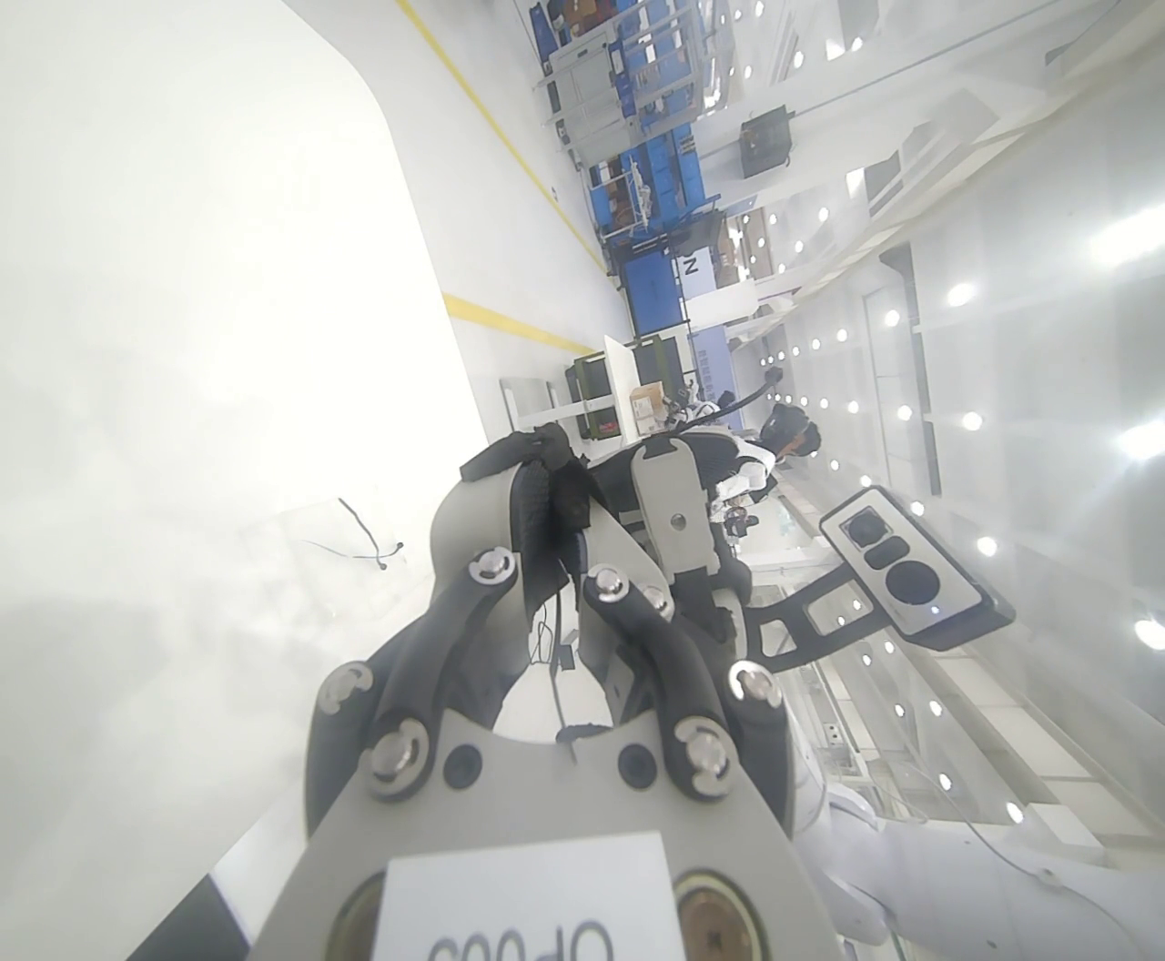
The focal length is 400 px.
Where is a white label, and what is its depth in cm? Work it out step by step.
Location: (596, 899)
Endpoints: (384, 896), (673, 896)
Span in pixels = 673 - 384 = 289 px
Actual span ~ 3.4 cm
Depth = focal length * actual span / span in pixels = 400 * 3.4 / 289 = 4.7 cm
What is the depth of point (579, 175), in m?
4.961
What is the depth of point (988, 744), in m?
4.108
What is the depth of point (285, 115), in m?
0.341
